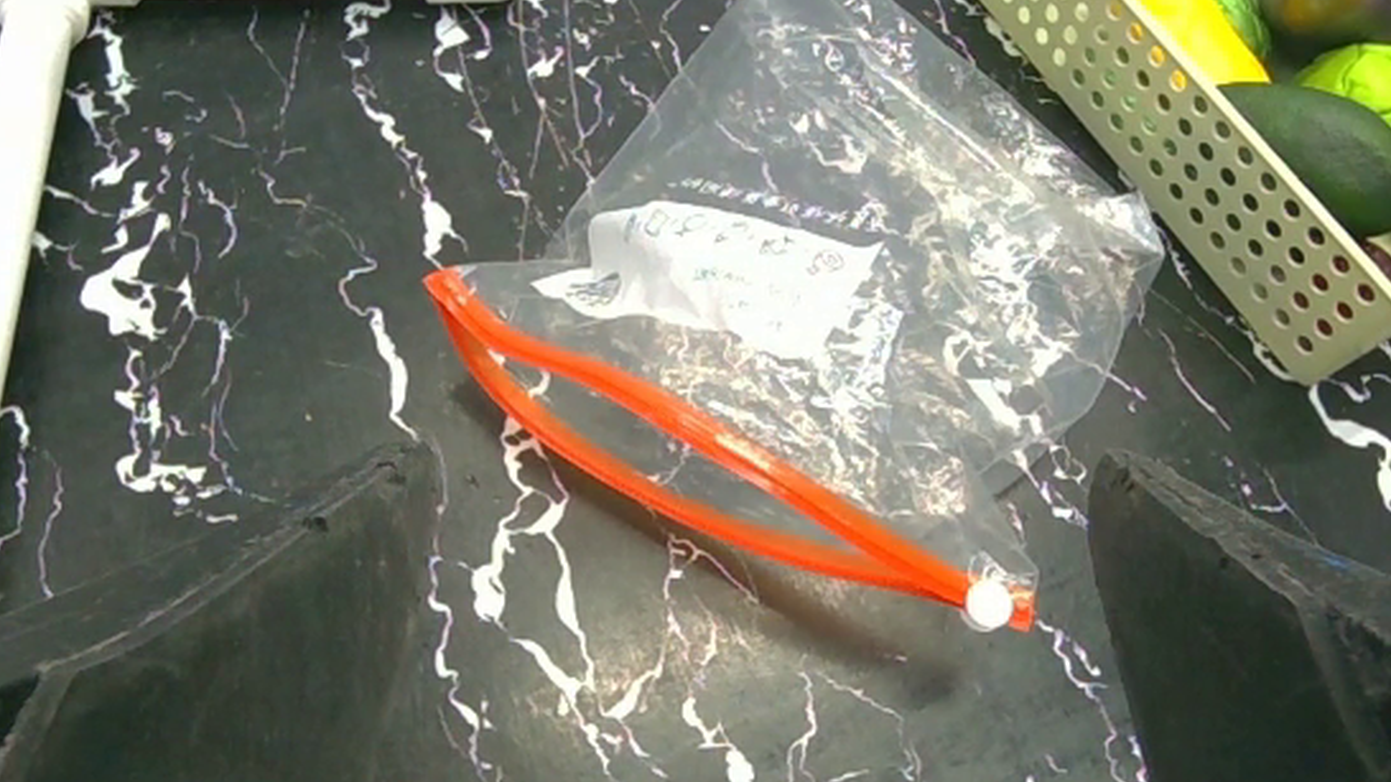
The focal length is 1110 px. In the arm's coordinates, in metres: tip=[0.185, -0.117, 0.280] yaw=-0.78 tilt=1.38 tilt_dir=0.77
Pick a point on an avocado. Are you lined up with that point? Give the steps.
Avocado: pixel (1338, 146)
Spot straight below the gripper: (655, 763)
Error right in the image ≈ 0.260 m
Error up in the image ≈ 0.231 m
Image right, in the arm's axes = (cos(yaw), sin(yaw)) = (cos(-0.78), sin(-0.78)) = (0.711, -0.703)
Image up, in the arm's axes = (-sin(yaw), cos(yaw)) = (0.703, 0.711)
Move = error right × image right + error up × image up = 0.260 × (0.711, -0.703) + 0.231 × (0.703, 0.711) = (0.347, -0.019) m
New position = tip + move = (0.185, -0.117) + (0.347, -0.019) = (0.532, -0.136) m
Distance to move = √(0.347² + (-0.019)²) = 0.348 m
Lined up (within 0.02 m)? 0.348 ≥ 0.02, so no
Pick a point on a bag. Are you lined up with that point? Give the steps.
Bag: pixel (821, 312)
Spot straight below the gripper: (655, 763)
Error right in the image ≈ 0.042 m
Error up in the image ≈ 0.128 m
Image right, in the arm's axes = (cos(yaw), sin(yaw)) = (cos(-0.78), sin(-0.78)) = (0.711, -0.703)
Image up, in the arm's axes = (-sin(yaw), cos(yaw)) = (0.703, 0.711)
Move = error right × image right + error up × image up = 0.042 × (0.711, -0.703) + 0.128 × (0.703, 0.711) = (0.120, 0.061) m
New position = tip + move = (0.185, -0.117) + (0.120, 0.061) = (0.305, -0.056) m
Distance to move = √(0.120² + 0.061²) = 0.135 m
Lined up (within 0.02 m)? 0.135 ≥ 0.02, so no
